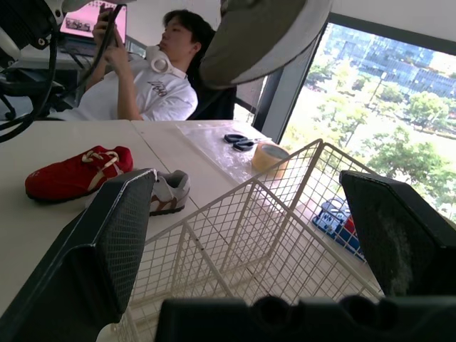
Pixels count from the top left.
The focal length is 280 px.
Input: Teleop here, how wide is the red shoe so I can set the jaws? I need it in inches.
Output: 2.6
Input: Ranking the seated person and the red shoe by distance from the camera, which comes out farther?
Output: seated person
